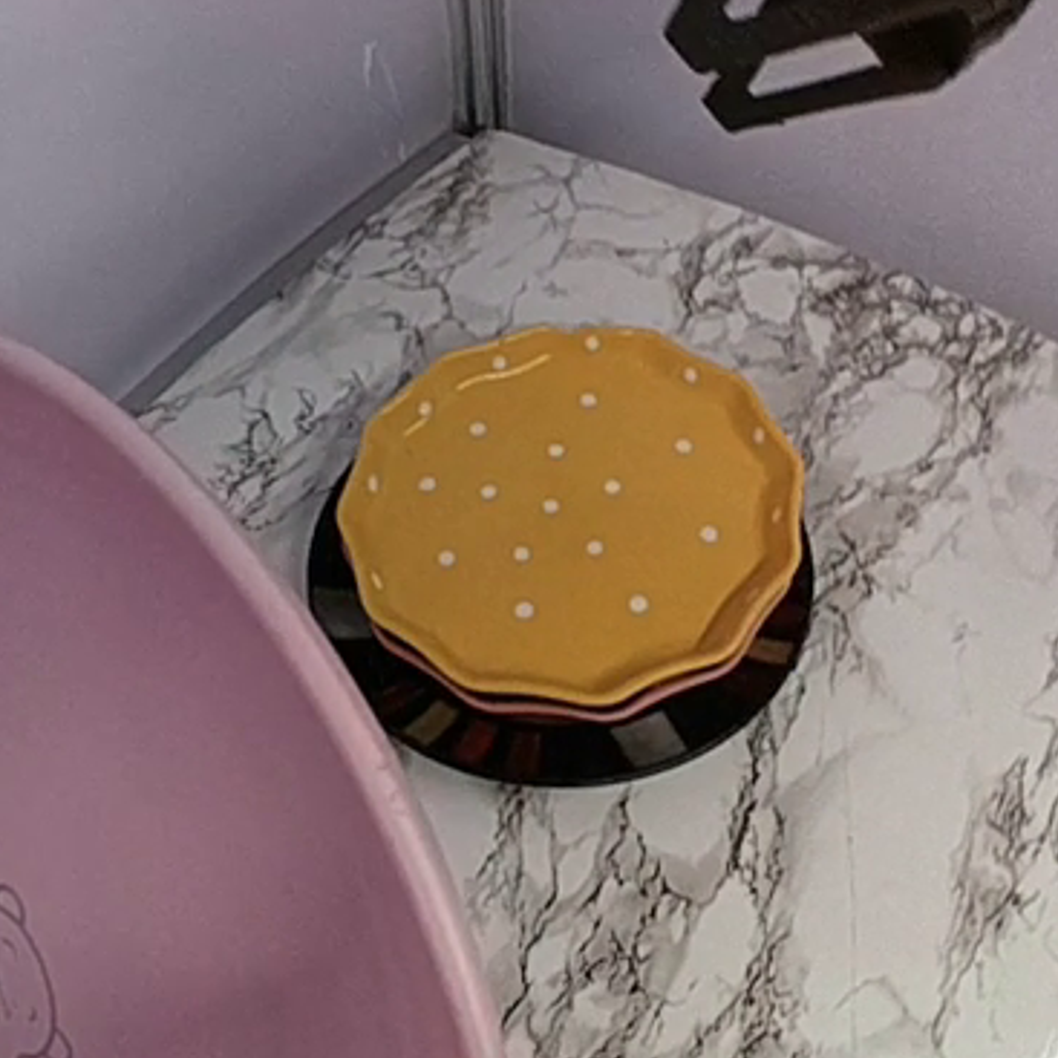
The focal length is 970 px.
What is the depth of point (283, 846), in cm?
10.7
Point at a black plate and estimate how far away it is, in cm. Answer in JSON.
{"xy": [549, 753], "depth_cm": 37.5}
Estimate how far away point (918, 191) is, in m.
0.55
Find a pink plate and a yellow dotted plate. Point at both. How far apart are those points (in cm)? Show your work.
Pink plate: pixel (50, 921), depth ≈ 12.8 cm
Yellow dotted plate: pixel (569, 517), depth ≈ 41.1 cm
Difference across the image ≈ 12.8 cm
Depth difference = 41.1 - 12.8 = 28.3 cm
Total distance = sqrt(difference across the image^2 + depth difference^2) = sqrt(12.8^2 + 28.3^2) = 31.1 cm
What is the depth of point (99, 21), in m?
0.41
